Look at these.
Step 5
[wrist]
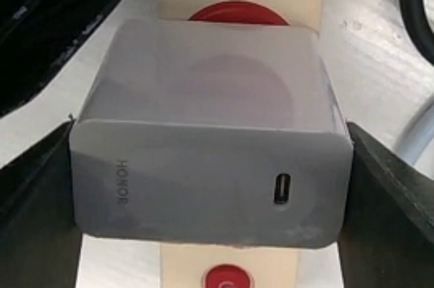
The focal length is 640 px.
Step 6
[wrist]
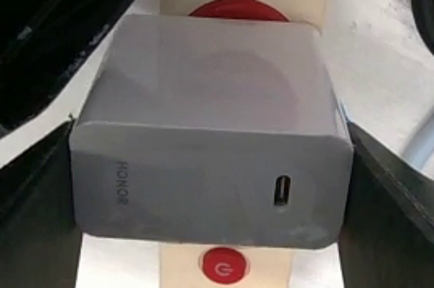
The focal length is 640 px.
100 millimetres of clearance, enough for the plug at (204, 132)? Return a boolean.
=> true
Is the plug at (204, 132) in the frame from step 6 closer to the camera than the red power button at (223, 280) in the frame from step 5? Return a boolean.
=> true
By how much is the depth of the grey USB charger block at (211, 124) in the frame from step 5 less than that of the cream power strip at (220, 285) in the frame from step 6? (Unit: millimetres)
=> 84
